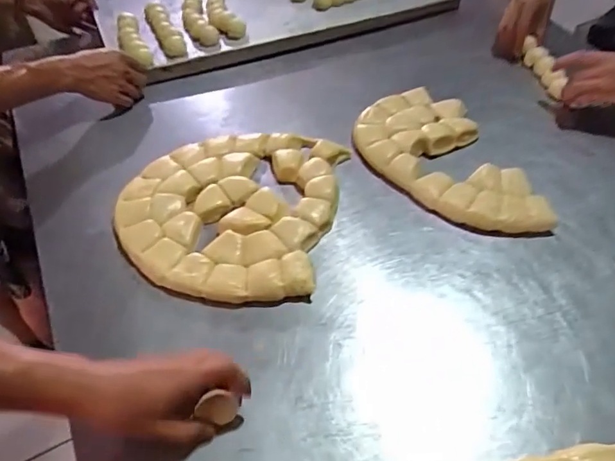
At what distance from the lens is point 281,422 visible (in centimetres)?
51.0

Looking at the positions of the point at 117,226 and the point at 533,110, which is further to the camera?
the point at 533,110

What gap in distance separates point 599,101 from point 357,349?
0.572 meters

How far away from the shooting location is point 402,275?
63.2cm

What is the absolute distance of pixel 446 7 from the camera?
1.011 meters

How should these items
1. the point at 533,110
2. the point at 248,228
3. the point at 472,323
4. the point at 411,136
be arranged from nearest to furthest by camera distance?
the point at 472,323 < the point at 248,228 < the point at 411,136 < the point at 533,110

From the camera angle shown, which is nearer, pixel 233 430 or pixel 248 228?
pixel 233 430

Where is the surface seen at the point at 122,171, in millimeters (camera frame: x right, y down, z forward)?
(-270, -87, 733)

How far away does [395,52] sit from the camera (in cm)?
95.7

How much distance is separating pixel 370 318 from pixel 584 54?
0.532 meters

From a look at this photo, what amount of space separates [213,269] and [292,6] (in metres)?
0.662

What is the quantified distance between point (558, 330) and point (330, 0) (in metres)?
0.770

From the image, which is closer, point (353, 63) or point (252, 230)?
point (252, 230)

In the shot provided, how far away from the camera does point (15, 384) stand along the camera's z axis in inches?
16.64

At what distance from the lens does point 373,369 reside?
54.8cm

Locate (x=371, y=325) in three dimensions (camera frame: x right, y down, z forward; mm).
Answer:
(74, 111, 583)

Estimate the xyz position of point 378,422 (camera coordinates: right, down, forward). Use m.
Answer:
(0.073, 0.196, 0.512)

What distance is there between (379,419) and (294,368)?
0.341 feet

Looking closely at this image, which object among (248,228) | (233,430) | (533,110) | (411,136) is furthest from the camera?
(533,110)

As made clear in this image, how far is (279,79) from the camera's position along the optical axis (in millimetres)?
905

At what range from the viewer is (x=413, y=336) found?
574mm

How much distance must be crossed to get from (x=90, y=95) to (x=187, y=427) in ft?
1.837

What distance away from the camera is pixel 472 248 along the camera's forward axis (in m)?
0.652
